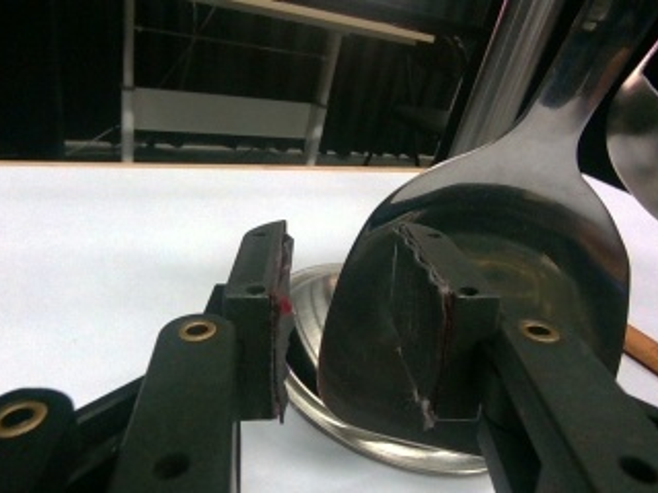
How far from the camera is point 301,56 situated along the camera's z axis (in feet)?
5.942

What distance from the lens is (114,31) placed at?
1647mm

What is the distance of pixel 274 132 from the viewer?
5.676 ft

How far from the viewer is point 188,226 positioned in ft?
0.962

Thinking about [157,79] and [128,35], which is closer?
[128,35]

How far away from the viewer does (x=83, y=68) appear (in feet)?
5.462

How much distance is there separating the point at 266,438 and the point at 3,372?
0.347 feet

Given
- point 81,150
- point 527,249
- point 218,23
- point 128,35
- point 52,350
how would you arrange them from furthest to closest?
1. point 81,150
2. point 218,23
3. point 128,35
4. point 52,350
5. point 527,249

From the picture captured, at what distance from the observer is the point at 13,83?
1.388m

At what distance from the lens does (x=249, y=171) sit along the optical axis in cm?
40.5

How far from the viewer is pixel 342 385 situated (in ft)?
0.501

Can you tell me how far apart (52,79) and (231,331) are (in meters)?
1.603

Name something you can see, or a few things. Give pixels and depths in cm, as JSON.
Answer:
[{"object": "turner blade", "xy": [552, 253], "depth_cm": 13.6}]

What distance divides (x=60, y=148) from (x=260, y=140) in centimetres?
77.6

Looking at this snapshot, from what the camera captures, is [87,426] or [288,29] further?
[288,29]

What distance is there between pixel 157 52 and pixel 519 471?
1.818 m

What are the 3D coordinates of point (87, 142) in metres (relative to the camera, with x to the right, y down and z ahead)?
(-1.015, -0.436, 1.807)

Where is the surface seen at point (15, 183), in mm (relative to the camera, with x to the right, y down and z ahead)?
(-213, -43, 288)
